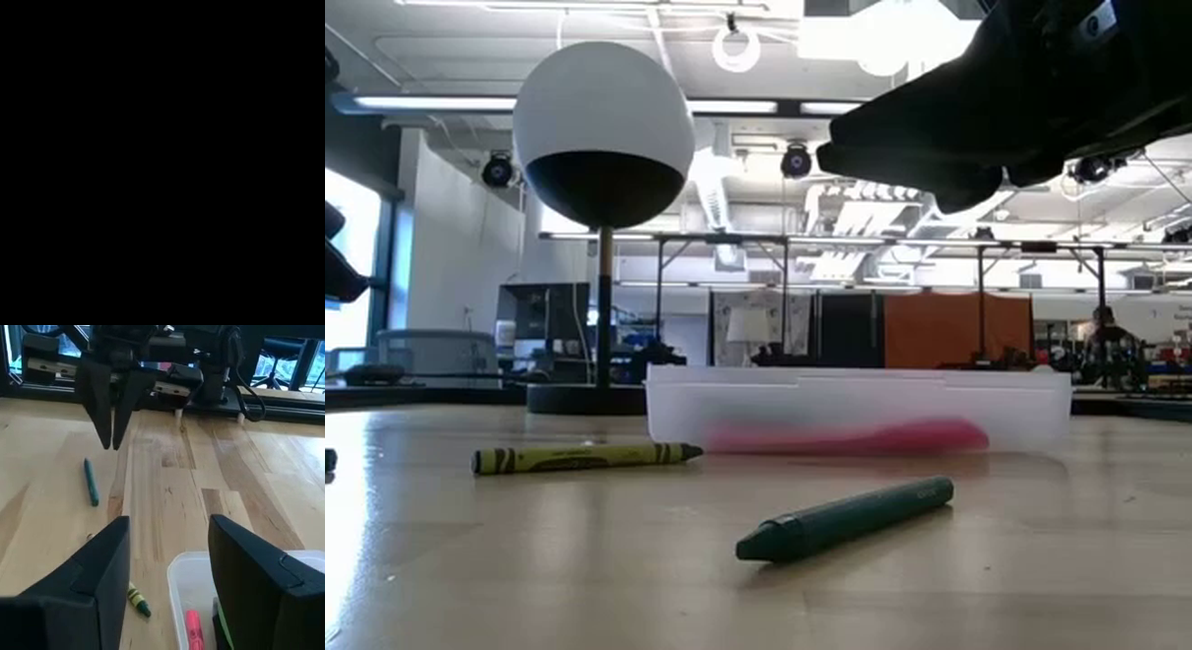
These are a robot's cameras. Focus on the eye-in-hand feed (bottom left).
[request] hmm, the dark green crayon at (x=91, y=483)... left of my hand or right?
[reply] left
[request] How far forward of the tool tip is the dark green crayon at (x=91, y=483), along the tool axis?
[reply] 22.7 cm
